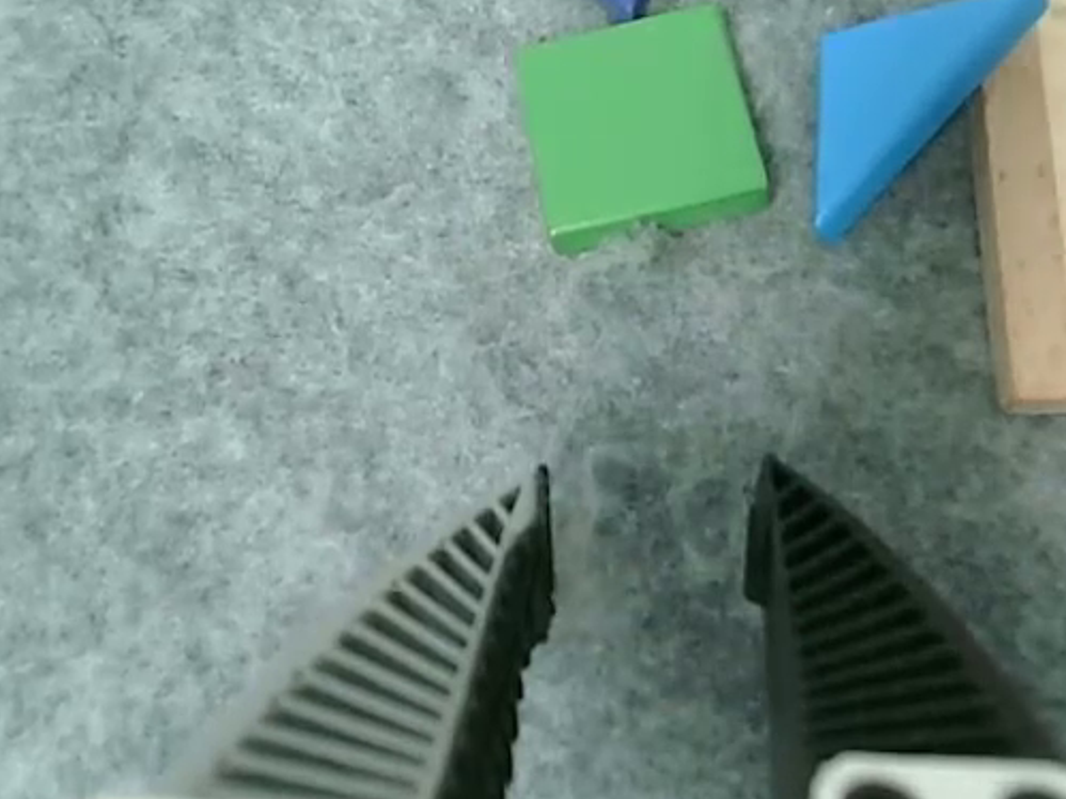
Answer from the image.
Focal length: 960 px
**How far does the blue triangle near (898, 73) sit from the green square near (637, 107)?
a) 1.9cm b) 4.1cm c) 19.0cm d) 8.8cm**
b

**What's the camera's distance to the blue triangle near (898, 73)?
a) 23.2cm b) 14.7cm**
b

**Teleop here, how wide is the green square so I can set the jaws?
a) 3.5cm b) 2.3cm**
a

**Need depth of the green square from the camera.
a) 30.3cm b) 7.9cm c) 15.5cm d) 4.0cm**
c

